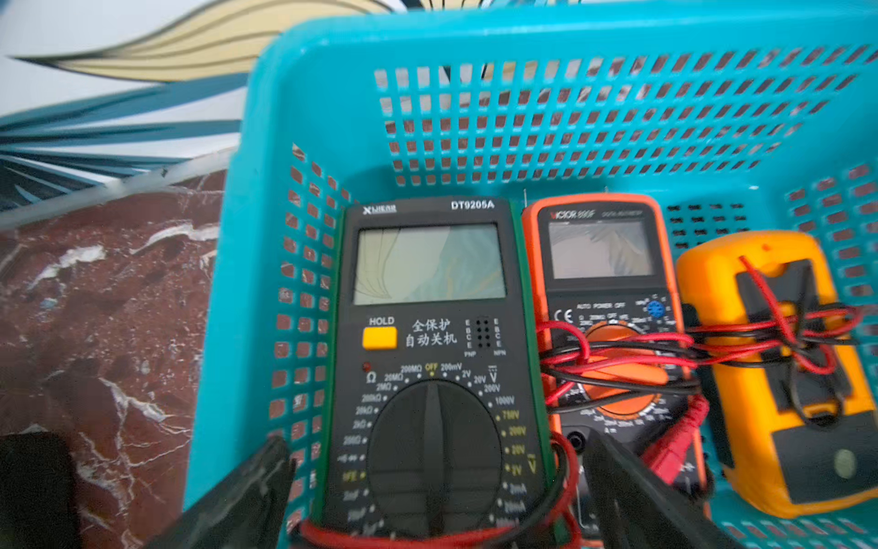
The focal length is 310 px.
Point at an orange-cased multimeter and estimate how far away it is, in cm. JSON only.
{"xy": [604, 266], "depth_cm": 17.0}
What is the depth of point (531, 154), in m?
0.199
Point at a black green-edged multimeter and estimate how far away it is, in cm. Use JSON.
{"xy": [427, 333], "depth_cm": 11.8}
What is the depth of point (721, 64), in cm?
16.0
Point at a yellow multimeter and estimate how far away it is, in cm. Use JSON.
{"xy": [770, 380], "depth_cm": 16.1}
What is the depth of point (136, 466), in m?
0.198
